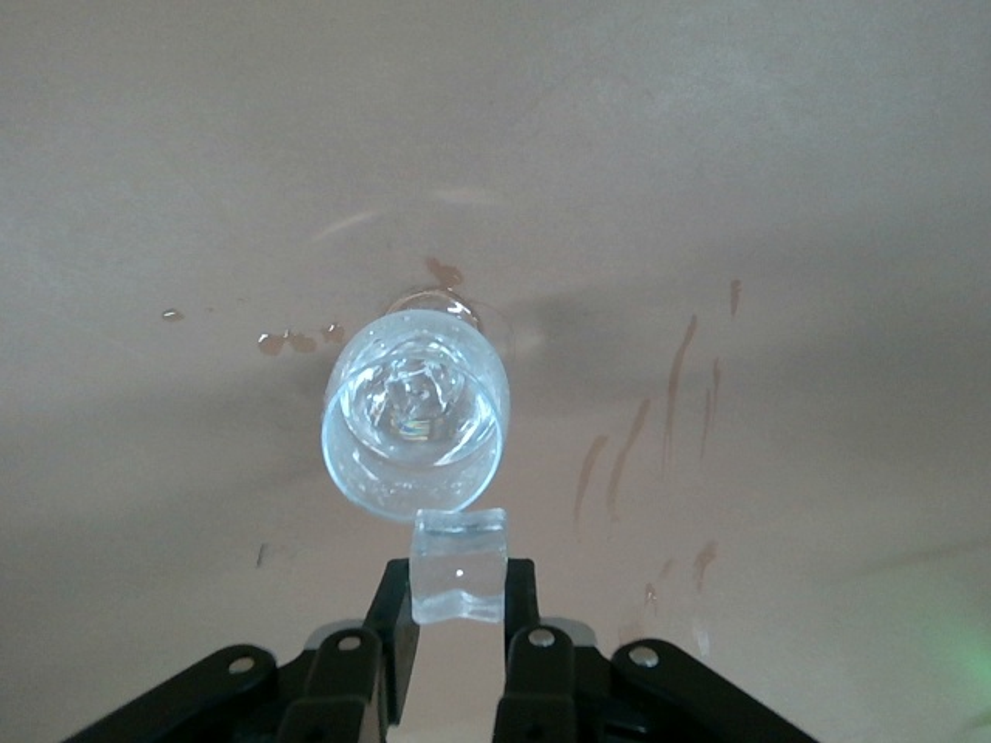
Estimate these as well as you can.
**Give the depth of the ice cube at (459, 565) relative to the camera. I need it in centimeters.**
15 centimeters or so.

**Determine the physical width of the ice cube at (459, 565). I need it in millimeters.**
Close to 24 millimeters.

